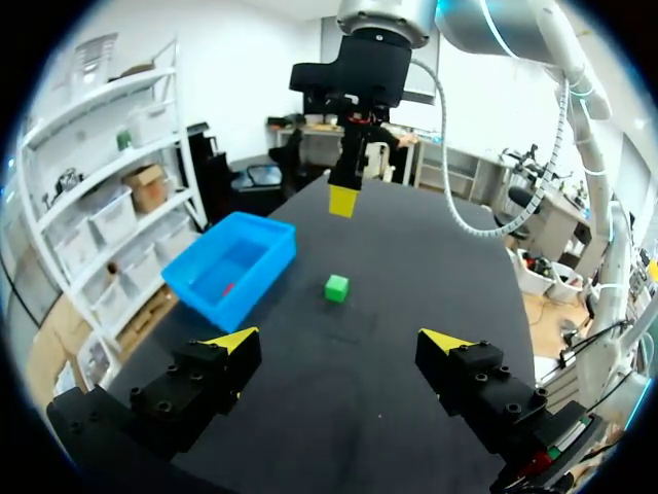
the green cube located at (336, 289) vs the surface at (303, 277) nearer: green cube located at (336, 289)
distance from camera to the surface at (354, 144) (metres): 0.16
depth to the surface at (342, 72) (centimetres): 14
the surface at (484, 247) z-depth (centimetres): 51
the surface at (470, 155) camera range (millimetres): 2380
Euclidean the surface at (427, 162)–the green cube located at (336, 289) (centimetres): 281
